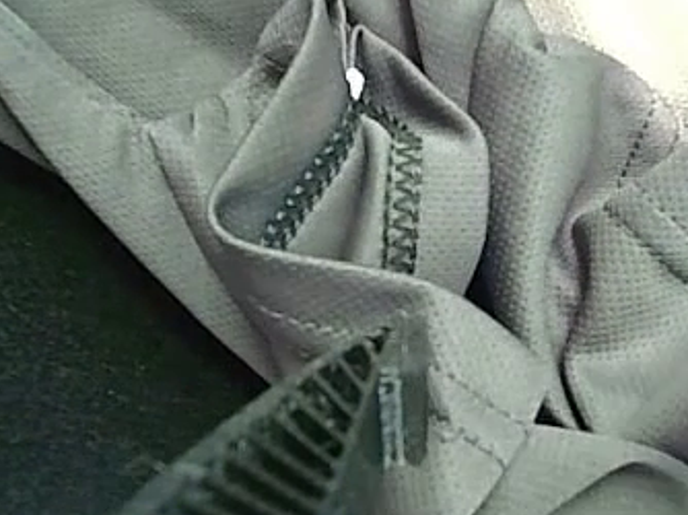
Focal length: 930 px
Which one is deeper in the image, the point at x=79, y=301 or the point at x=180, y=493?
A) the point at x=79, y=301 B) the point at x=180, y=493
-> A) the point at x=79, y=301
Is the gap between the camera and the point at x=198, y=190 smaller than 5in?
A) Yes B) No
-> B) No
For this image, is the camera closer to the point at x=363, y=431 or not, when compared with the point at x=19, y=149?
A) Yes B) No
-> A) Yes
What depth does the camera see the point at x=120, y=462 at?
A) 8.5in B) 4.2in
-> A) 8.5in
how far away is the point at x=365, y=46 from the camera in this shot
A) 4.2in B) 6.5in
-> B) 6.5in
